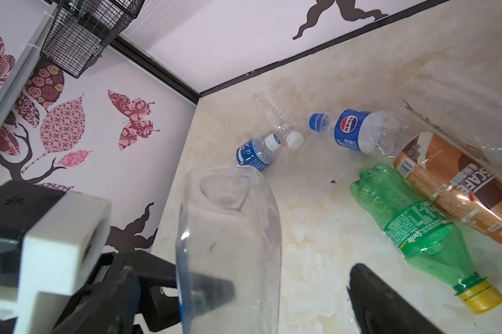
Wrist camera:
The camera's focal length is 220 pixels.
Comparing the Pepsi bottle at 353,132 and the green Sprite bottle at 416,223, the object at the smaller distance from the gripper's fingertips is the green Sprite bottle.
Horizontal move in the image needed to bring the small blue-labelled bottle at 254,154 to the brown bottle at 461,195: right.
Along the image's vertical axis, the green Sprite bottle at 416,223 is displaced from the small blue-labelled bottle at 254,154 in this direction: down.
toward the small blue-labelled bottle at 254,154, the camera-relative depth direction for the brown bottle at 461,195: farther
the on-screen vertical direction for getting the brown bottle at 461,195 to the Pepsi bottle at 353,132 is up
